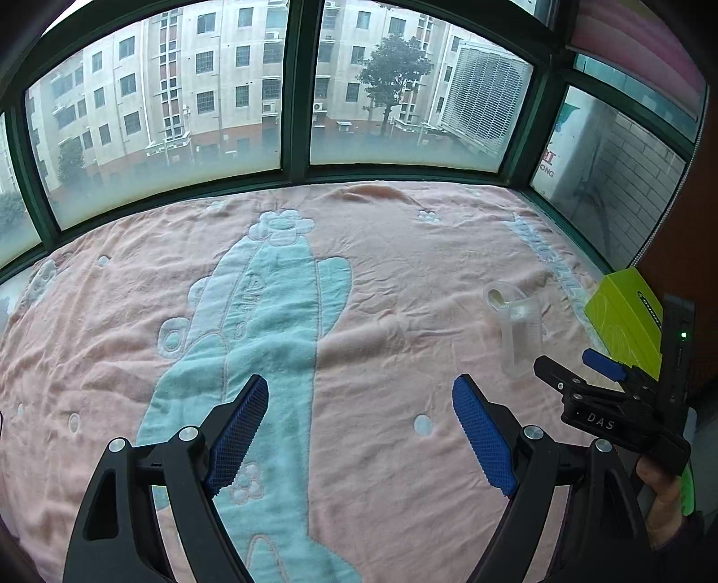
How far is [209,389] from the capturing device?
0.758ft

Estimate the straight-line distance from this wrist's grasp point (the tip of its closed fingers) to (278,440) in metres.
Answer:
0.135

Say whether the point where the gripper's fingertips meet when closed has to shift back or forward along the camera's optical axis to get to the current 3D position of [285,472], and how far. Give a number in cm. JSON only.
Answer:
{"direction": "forward", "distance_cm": 6.5}

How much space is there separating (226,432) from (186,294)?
0.946ft

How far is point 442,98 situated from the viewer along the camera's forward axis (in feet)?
1.548

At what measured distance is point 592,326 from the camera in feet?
1.147

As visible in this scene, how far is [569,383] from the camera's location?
0.496 ft

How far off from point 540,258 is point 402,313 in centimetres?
34.3

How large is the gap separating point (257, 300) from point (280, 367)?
0.307ft

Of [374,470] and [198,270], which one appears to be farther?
[198,270]

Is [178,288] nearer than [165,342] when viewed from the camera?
No

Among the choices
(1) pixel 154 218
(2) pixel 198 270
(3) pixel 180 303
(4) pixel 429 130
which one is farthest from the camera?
(4) pixel 429 130

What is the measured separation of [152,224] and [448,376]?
518mm

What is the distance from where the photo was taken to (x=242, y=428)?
0.280 ft

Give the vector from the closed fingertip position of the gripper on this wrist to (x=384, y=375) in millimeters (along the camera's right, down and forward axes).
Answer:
(26, 34, 136)

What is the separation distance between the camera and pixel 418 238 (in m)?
0.421

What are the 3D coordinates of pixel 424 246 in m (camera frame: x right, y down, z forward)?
(0.101, -0.090, 0.409)

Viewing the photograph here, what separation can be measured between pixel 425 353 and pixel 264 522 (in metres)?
0.231

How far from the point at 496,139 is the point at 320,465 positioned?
2.704ft

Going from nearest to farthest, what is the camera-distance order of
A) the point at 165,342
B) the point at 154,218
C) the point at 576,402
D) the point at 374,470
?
the point at 576,402, the point at 374,470, the point at 165,342, the point at 154,218

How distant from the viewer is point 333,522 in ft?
0.564

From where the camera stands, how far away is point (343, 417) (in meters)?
0.235

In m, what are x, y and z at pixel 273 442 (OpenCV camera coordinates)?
(-0.073, 0.119, 0.211)

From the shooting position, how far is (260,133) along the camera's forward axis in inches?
16.80

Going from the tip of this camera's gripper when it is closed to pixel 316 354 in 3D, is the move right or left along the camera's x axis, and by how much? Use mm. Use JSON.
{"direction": "left", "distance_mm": 42}

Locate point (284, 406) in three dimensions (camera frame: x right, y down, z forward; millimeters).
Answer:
(-67, 92, 234)

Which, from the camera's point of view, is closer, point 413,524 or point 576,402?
point 576,402
